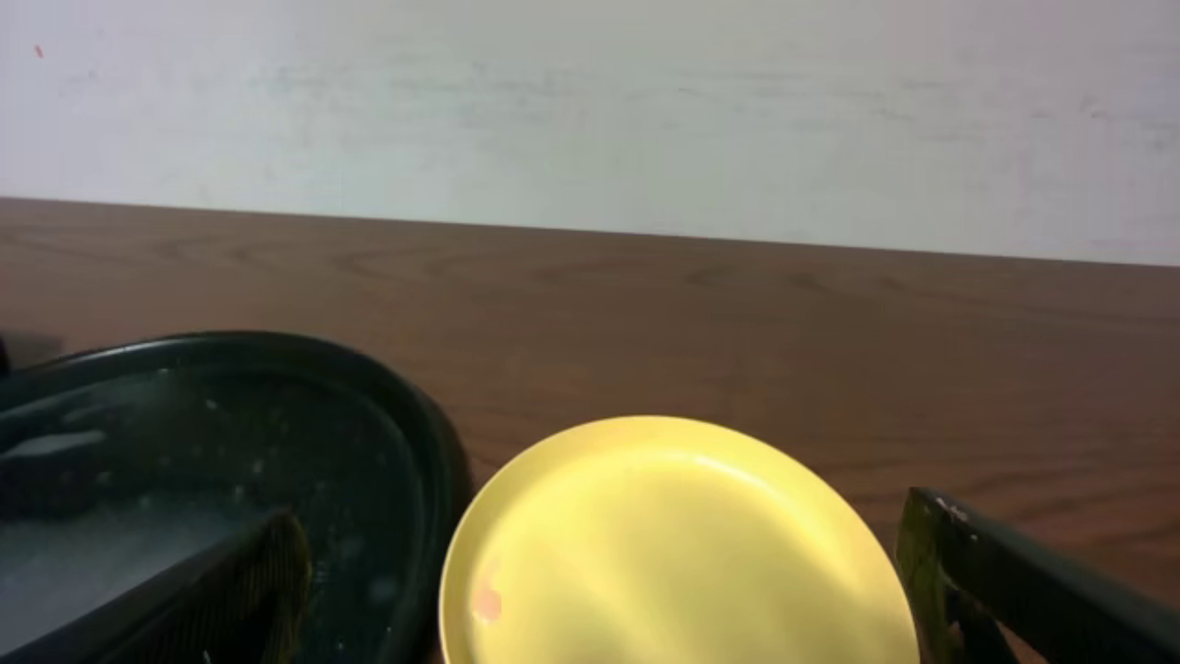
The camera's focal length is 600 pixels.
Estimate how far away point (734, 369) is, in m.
0.411
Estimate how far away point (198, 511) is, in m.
0.302
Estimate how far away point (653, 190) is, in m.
0.586
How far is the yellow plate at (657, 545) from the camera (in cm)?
25.9
